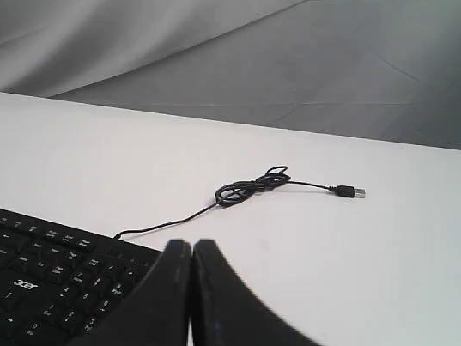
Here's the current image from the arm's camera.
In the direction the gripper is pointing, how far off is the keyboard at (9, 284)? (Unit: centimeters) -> About 20 centimeters
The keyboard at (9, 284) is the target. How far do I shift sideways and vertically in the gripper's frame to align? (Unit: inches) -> Left: 6 inches, down: 5 inches
